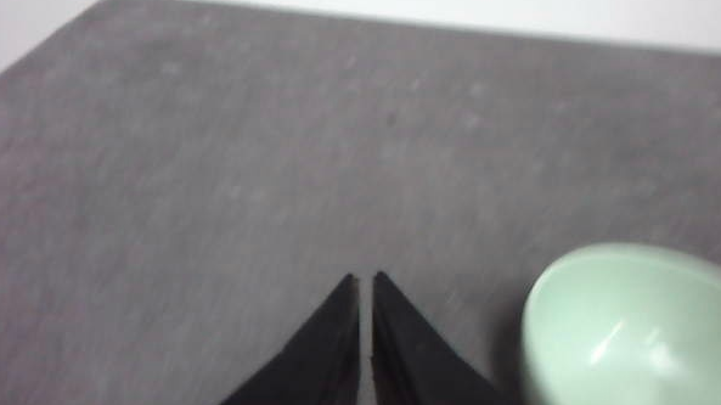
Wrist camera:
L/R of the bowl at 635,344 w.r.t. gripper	Right.
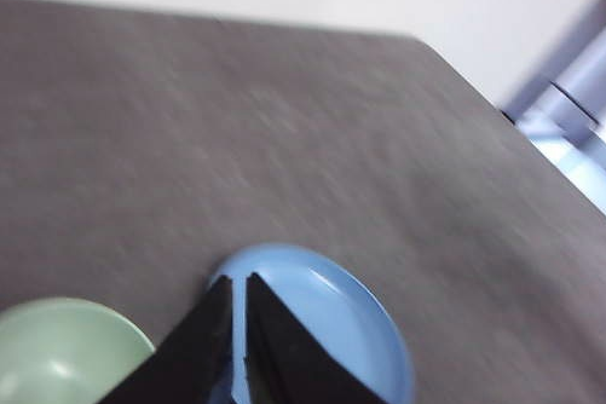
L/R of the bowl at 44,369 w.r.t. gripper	Left.
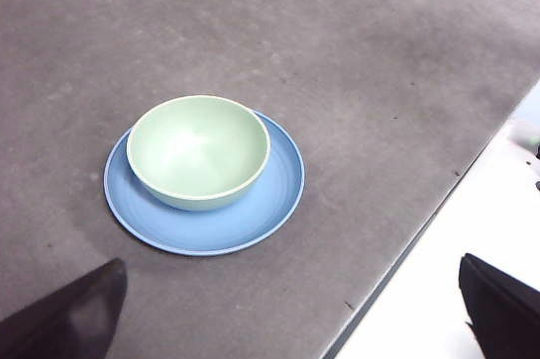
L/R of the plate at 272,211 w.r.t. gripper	Left.
